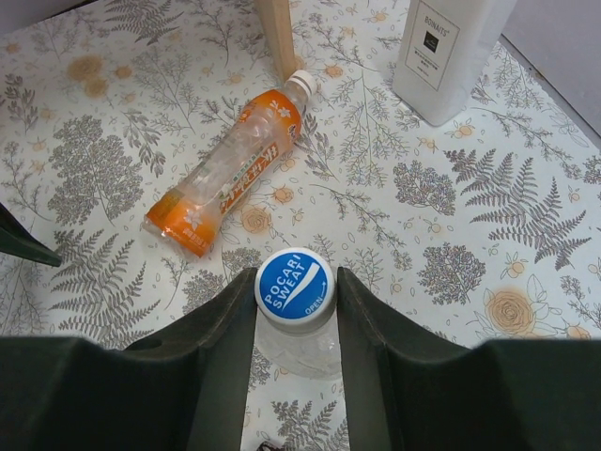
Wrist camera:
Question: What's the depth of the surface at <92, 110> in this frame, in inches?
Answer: 17.4 in

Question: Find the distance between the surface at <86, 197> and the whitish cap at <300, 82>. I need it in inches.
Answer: 10.3 in

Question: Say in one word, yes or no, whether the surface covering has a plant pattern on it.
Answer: Yes

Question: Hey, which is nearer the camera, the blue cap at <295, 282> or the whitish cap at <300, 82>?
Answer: the blue cap

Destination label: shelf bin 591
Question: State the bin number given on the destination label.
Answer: Bin 591

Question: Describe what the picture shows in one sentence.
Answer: Black gripper fingers are around a bottle with a blue and white cap, with an orange-labelled clear bottle lying on its side and a white container standing on a fern-patterned cloth.

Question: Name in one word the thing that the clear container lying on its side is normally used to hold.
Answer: Drink

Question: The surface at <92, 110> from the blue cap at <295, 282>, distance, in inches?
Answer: 17.0 in

